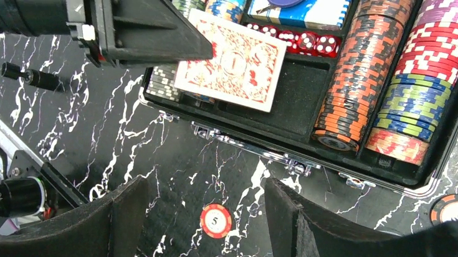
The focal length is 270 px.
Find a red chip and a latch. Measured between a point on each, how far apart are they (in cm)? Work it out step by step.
Red chip: pixel (215, 217), depth ≈ 31.5 cm
Latch: pixel (300, 166), depth ≈ 24.3 cm
Offset across the image ≈ 10.0 cm
Depth offset = 31.5 − 24.3 = 7.2 cm
Straight-line distance = √(offset across the image² + depth offset²) = √(10.0² + 7.2²) = 12.3 cm
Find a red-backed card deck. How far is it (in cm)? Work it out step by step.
Location: (235, 78)
Edge pixels: (220, 100), (239, 25)
Apparent span = √((239 − 220)² + (100 − 25)²) = 77 px
Real span ≈ 6.6 cm
Depth = focal length × real span ÷ apparent span = 270 × 6.6 ÷ 77 = 23.1 cm
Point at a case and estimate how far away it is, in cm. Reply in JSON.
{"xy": [270, 134], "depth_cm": 24.6}
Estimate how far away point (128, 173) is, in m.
0.377
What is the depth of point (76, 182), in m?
0.426
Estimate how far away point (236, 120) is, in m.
0.271
